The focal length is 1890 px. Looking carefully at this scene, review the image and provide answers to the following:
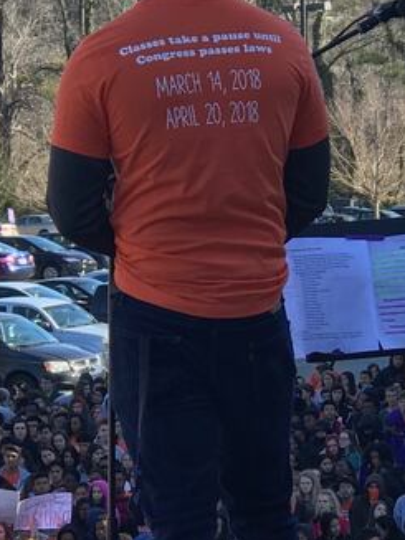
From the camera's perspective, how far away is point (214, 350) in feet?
13.5

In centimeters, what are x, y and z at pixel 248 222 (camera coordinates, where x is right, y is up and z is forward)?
(10, 10, 409)

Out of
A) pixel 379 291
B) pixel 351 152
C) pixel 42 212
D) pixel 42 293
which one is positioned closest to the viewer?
pixel 379 291

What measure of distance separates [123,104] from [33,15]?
71855 millimetres

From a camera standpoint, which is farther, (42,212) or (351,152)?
(42,212)

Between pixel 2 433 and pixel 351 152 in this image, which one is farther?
pixel 351 152

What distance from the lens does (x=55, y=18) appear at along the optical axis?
2968 inches

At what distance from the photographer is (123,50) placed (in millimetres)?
3952

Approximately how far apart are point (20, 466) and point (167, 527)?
46.3 ft

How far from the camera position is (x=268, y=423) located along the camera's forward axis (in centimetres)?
422

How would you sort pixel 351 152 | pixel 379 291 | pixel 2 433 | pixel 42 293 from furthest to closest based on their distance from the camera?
pixel 351 152, pixel 42 293, pixel 2 433, pixel 379 291

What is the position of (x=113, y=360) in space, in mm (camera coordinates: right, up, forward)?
(-197, -201, 4172)

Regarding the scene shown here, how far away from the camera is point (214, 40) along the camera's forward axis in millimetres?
4019

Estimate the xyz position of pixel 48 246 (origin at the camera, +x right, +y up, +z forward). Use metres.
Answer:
(-4.41, 0.66, 54.56)

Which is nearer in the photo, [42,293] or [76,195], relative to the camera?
[76,195]

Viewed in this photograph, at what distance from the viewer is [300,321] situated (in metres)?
4.81

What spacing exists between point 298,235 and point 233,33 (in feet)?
2.24

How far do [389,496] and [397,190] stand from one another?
4640 centimetres

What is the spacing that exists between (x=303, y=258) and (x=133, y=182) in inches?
36.0

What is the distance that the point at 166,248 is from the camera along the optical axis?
404cm

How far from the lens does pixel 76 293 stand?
1680 inches

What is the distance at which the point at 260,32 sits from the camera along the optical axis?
4.08 metres

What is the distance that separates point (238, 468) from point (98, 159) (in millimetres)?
784
